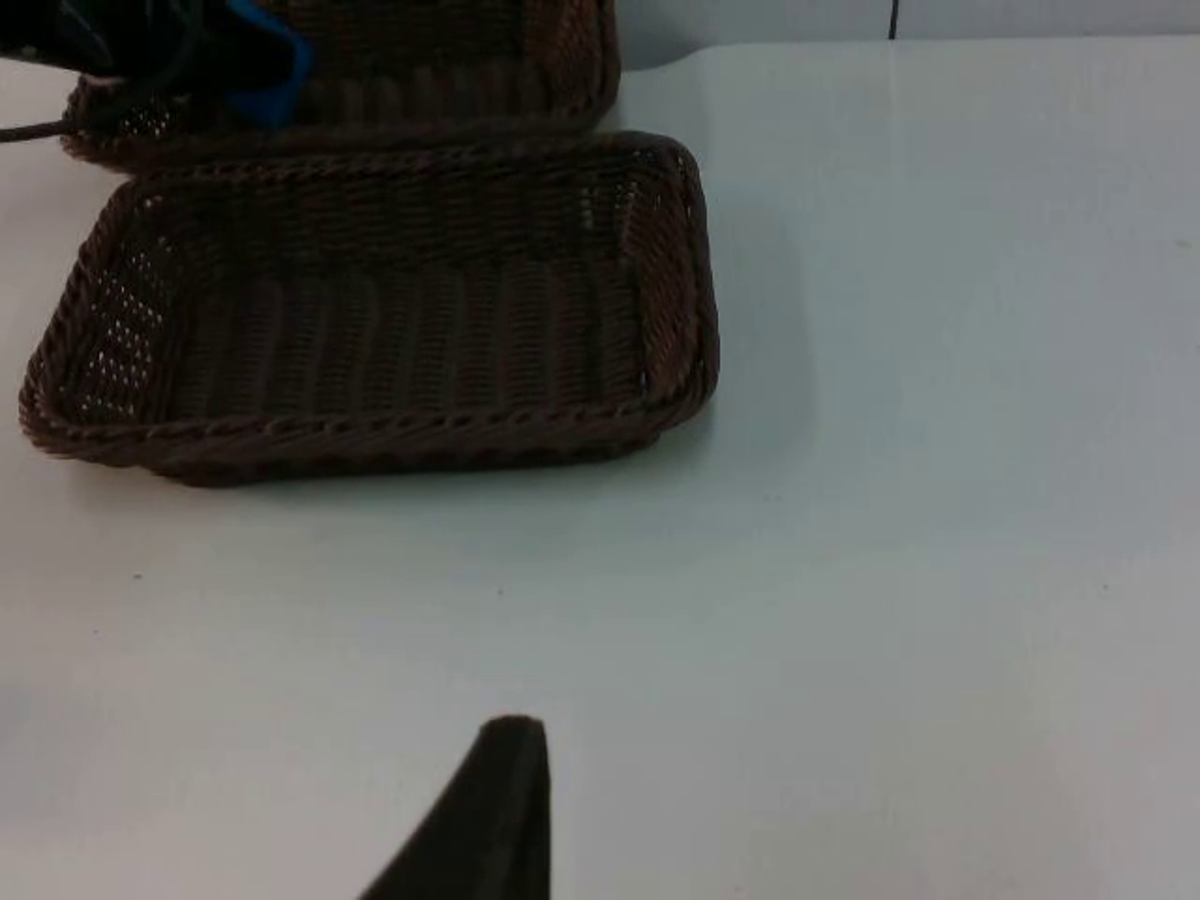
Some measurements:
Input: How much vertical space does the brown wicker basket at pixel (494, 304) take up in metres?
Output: 0.064 m
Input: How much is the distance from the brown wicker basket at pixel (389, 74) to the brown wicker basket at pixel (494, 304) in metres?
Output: 0.237 m
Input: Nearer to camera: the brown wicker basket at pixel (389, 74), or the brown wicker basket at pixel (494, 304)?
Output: the brown wicker basket at pixel (494, 304)
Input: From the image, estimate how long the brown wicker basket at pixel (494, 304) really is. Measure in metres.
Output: 0.290 m
